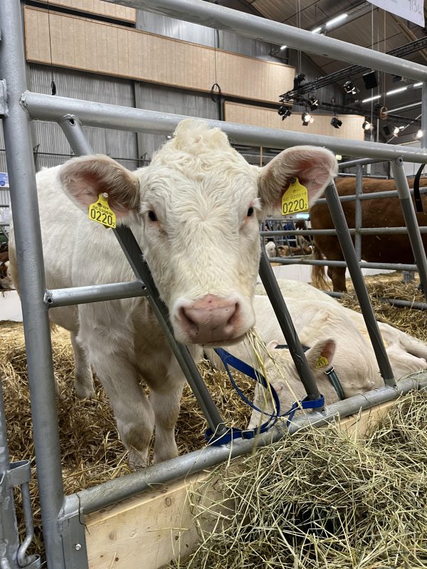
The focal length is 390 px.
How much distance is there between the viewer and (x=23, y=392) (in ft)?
8.36

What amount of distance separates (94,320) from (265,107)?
16.9 meters

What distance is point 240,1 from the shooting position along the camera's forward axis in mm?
16484

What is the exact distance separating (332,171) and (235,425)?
1.44 m

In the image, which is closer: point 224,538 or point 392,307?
point 224,538

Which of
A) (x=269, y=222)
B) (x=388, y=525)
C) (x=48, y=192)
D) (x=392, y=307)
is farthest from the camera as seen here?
(x=269, y=222)

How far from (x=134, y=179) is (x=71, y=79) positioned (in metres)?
13.9

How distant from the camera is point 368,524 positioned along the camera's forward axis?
3.48ft

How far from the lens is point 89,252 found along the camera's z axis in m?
1.62

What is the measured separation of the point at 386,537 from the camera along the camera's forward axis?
1017 millimetres

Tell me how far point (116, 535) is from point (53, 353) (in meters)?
2.88

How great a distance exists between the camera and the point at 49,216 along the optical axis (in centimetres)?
211

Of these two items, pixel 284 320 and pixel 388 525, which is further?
pixel 284 320

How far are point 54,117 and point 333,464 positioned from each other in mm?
1261

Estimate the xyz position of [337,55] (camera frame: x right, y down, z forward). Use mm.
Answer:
(546, -1010, 1715)

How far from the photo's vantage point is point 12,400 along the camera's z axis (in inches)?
94.1

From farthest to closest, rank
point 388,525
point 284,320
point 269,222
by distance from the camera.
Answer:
point 269,222
point 284,320
point 388,525

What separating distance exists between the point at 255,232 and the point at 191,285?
0.37m

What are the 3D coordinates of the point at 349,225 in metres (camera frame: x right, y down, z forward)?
(1.91, -0.83, 5.46)

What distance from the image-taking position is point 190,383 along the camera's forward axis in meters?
1.21

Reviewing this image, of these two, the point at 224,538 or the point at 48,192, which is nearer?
the point at 224,538

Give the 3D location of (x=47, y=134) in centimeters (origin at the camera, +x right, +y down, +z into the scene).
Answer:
(-552, -500, 1295)

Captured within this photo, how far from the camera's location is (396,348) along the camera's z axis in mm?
2674
